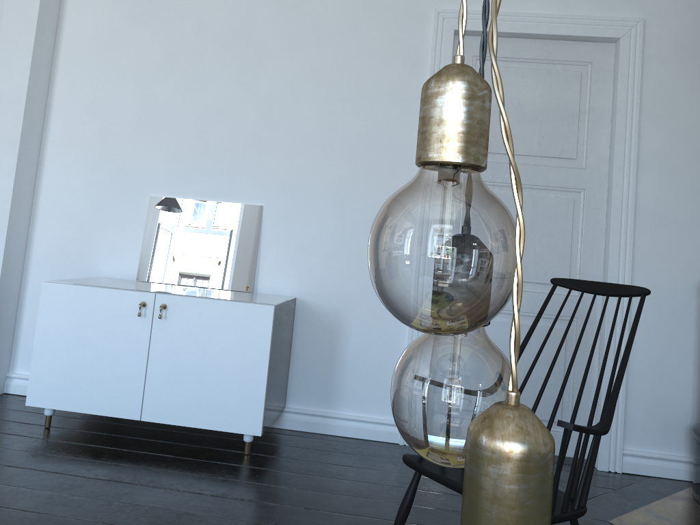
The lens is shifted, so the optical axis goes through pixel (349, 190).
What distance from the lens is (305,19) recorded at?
11.9ft

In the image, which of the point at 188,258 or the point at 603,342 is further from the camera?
the point at 188,258

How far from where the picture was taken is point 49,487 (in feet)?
7.78

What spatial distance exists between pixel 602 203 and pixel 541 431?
3416mm

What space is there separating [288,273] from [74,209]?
54.3 inches

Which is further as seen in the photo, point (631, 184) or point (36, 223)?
point (36, 223)

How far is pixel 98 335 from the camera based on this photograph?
2.98 m

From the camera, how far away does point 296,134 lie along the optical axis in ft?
11.7

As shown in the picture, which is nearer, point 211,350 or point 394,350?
point 211,350

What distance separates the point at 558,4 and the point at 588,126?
0.73 m

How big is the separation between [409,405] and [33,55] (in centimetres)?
388

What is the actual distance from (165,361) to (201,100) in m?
1.55

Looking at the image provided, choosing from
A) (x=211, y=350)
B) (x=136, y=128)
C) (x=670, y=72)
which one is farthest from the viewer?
(x=136, y=128)

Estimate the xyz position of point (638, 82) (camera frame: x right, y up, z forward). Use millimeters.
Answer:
(1602, 603, 3348)

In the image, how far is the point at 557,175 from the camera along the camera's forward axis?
11.2ft

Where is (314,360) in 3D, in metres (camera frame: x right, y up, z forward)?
(-0.20, -0.96, 3.41)

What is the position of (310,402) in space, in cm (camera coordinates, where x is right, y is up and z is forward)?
(-22, -119, 339)

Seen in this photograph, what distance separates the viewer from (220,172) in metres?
3.58

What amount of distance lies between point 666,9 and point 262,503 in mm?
3275

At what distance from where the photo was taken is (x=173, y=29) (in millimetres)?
3704

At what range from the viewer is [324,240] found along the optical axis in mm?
3473

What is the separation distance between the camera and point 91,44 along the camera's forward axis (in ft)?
12.3

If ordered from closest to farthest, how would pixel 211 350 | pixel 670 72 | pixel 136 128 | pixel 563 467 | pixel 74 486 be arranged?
pixel 74 486
pixel 211 350
pixel 563 467
pixel 670 72
pixel 136 128
